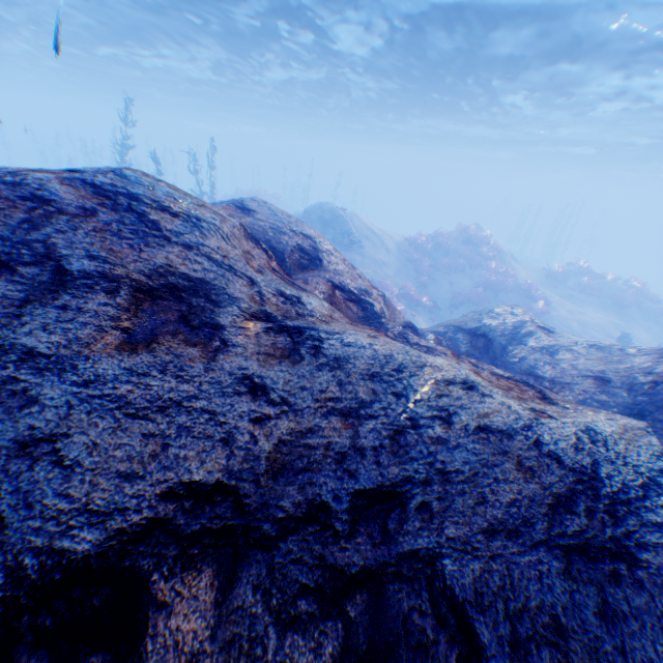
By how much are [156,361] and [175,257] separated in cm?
102

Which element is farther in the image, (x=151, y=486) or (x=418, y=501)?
(x=418, y=501)

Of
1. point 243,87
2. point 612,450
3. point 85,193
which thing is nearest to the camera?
point 612,450

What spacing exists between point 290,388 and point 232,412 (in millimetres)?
487

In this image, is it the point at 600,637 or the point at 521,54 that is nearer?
the point at 600,637

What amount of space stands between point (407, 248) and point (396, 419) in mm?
20348

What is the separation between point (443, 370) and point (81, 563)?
280 cm

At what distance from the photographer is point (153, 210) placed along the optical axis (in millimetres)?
3100

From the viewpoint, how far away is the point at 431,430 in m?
2.56

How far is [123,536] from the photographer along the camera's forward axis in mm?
1771

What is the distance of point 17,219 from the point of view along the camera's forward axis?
102 inches

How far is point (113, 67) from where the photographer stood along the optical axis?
2878cm

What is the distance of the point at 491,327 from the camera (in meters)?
7.73

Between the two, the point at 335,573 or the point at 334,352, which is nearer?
the point at 335,573

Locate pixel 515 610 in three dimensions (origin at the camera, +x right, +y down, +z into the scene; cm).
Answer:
(104, 158, 187)

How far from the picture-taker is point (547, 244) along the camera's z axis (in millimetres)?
44406

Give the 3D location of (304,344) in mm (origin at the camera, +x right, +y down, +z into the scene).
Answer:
(-238, 112, 2877)

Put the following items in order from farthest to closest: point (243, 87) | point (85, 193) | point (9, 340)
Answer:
point (243, 87) → point (85, 193) → point (9, 340)

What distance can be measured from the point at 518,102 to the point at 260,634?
1186 inches

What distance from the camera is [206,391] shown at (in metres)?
2.31

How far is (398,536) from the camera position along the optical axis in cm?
216

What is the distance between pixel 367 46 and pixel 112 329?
70.4ft

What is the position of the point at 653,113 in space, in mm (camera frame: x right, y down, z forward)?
(20513, -13907, 21141)
